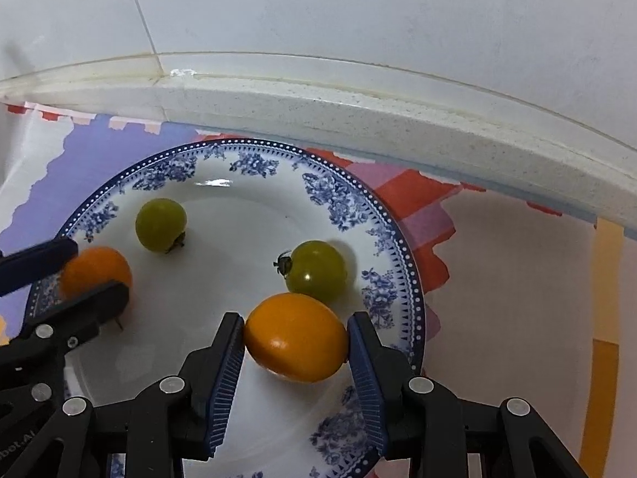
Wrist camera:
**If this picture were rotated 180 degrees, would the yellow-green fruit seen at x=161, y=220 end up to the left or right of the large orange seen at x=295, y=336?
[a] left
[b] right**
[b] right

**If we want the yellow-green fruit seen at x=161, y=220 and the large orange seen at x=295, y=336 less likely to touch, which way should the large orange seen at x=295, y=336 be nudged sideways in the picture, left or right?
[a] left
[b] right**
[b] right

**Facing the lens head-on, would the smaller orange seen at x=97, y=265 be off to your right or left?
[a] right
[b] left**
[a] right

